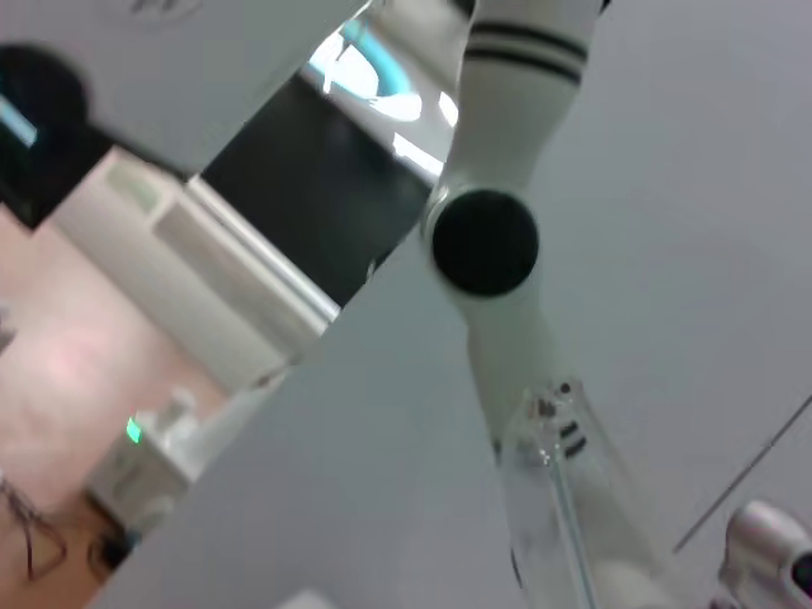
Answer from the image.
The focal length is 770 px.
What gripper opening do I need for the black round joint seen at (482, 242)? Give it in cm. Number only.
5.2
